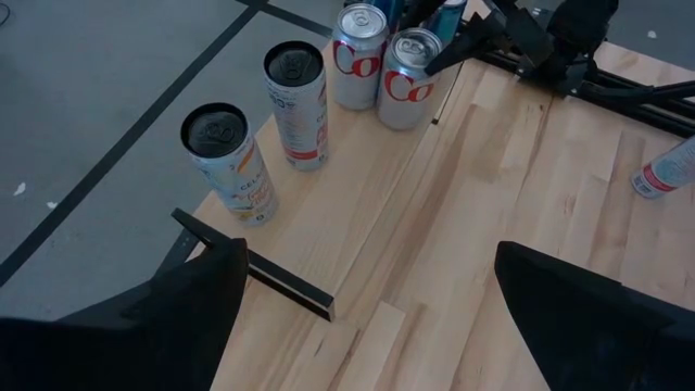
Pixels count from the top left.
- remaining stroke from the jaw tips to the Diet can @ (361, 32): 32.2 cm
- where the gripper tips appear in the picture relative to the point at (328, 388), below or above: above
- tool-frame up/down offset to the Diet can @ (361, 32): 9.6 cm up
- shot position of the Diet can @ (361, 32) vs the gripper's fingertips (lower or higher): higher
